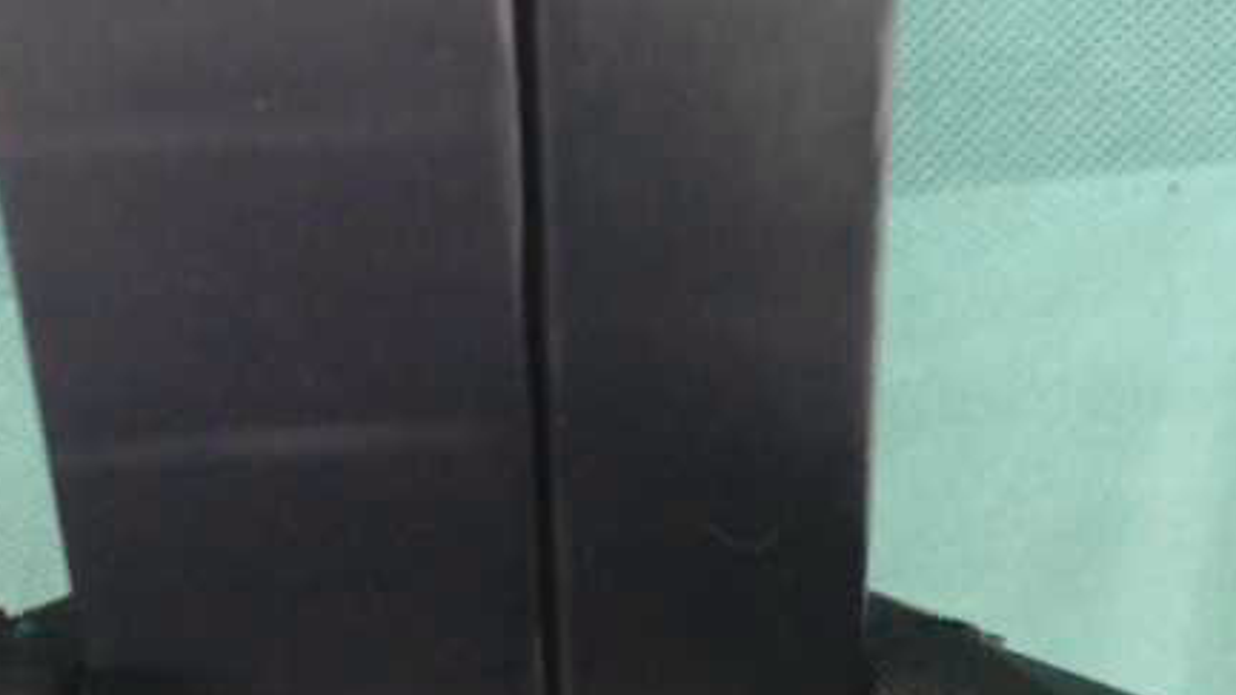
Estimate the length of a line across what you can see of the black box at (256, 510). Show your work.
True size: about 3.0 cm
Opposite edges: (60, 518), (534, 499)
Apparent size = sqrt((534 - 60)^2 + (518 - 499)^2) = 474 px
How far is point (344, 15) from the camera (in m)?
0.102
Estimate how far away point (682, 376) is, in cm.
11.3
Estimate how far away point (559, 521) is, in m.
0.117
